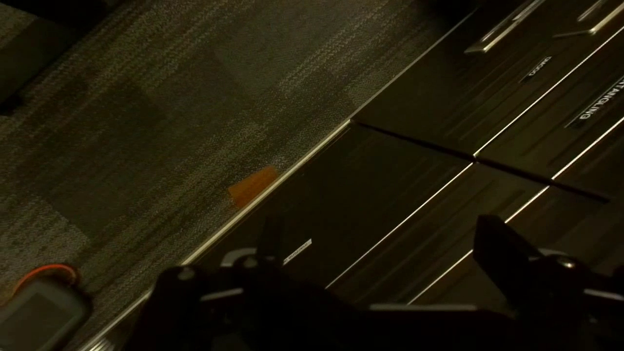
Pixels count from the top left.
<question>Report the depth value at the surface at (418, 64).</question>
<answer>About 29.1 inches</answer>
<question>What distance separates the surface at (508, 60) from the camera?</question>
<answer>About 18.4 inches</answer>
<question>The surface at (413, 83) or the floor at (146, 122), farther from camera?</question>
<answer>The floor at (146, 122)</answer>
<question>Has the surface at (346, 267) got more than 30 inches of space between it and the camera?</question>
<answer>No</answer>
<question>Distance of the surface at (397, 97) from the lens?</question>
<answer>About 26.0 inches</answer>
<question>Distance of the surface at (105, 333) relative to the floor at (146, 122)?</question>
<answer>About 18.5 inches</answer>
